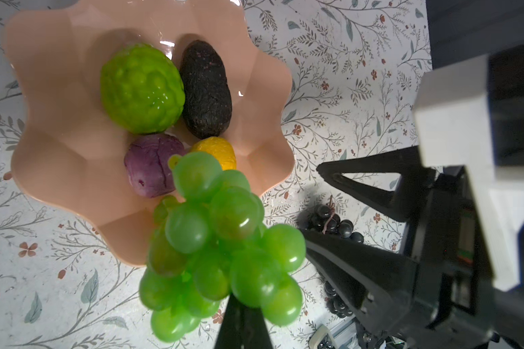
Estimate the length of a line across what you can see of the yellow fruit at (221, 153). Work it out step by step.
True size ≈ 4.0 cm
Edge pixels: (200, 141), (235, 161)
Size in the image = sqrt((235 - 200)^2 + (161 - 141)^2) = 40 px
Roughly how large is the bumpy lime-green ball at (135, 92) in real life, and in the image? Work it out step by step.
True size ≈ 6.7 cm
Edge pixels: (103, 104), (180, 77)
Size in the image = sqrt((180 - 103)^2 + (104 - 77)^2) = 82 px
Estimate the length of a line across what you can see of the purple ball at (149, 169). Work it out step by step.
True size ≈ 5.5 cm
Edge pixels: (142, 195), (161, 133)
Size in the image = sqrt((161 - 142)^2 + (195 - 133)^2) = 65 px
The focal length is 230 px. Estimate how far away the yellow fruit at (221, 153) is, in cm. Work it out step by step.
Depth = focal length * true size / size in the image = 230 * 4.0 / 40 = 23.0 cm
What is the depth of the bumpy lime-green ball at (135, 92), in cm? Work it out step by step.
Depth = focal length * true size / size in the image = 230 * 6.7 / 82 = 18.8 cm
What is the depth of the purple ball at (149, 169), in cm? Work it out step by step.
Depth = focal length * true size / size in the image = 230 * 5.5 / 65 = 19.5 cm
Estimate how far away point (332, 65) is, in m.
0.378
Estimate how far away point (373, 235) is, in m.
0.429
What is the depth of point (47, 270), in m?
0.217
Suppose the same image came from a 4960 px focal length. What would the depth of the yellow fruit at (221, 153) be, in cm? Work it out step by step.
Depth = focal length * true size / size in the image = 4960 * 4.0 / 40 = 496.0 cm
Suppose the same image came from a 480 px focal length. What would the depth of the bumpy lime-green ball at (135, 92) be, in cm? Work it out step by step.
Depth = focal length * true size / size in the image = 480 * 6.7 / 82 = 39.2 cm
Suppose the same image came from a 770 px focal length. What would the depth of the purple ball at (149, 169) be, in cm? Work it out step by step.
Depth = focal length * true size / size in the image = 770 * 5.5 / 65 = 65.2 cm
